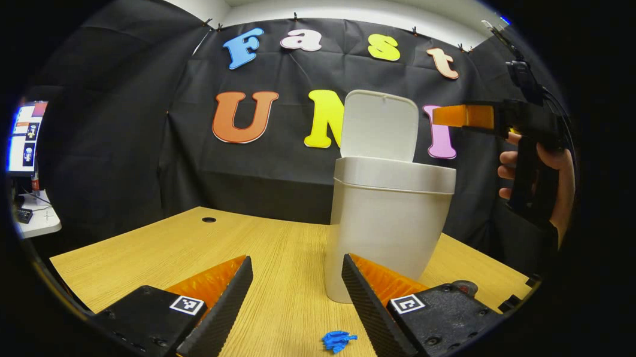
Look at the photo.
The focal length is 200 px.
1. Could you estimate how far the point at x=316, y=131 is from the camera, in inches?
Estimated at 29.8 inches.
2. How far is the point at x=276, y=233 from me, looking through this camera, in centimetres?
It's roughly 57.7 centimetres from the lens.
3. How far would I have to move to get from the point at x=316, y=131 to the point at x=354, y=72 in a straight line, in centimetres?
40.4 centimetres or so.
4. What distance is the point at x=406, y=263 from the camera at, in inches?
Estimated at 9.7 inches.
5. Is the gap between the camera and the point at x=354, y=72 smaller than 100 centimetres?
yes
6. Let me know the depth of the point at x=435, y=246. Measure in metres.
It's about 0.252 metres away.
